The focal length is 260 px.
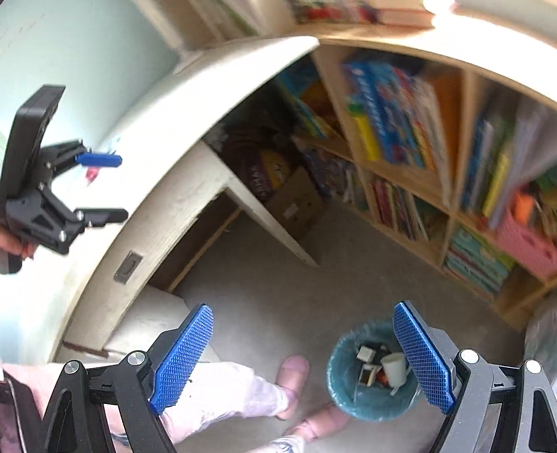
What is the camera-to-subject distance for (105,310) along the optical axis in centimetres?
45.5

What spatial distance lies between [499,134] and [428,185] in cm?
27.1

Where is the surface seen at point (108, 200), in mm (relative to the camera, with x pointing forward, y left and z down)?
(365, 293, -46)

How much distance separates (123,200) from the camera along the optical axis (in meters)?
0.33

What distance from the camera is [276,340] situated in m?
0.88

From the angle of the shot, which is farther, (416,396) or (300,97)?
(300,97)

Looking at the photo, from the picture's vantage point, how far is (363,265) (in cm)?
87.4

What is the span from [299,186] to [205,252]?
624 mm

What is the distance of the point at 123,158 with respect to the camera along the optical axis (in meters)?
0.43

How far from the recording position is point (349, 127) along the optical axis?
21.49 inches

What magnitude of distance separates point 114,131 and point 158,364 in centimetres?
85.0

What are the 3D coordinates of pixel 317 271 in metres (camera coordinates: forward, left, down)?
(0.941, -0.147, 0.167)

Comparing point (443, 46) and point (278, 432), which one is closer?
point (443, 46)

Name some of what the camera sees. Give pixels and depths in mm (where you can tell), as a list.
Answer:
- pink basket (536, 246)
- grey floor (299, 283): 949 mm
- white cup (395, 366): 555 mm

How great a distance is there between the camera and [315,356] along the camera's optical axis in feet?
2.60

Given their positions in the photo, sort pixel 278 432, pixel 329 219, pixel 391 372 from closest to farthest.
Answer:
pixel 391 372 → pixel 278 432 → pixel 329 219

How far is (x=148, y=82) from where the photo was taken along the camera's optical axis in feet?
2.42

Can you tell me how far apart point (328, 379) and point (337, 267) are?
46.7cm
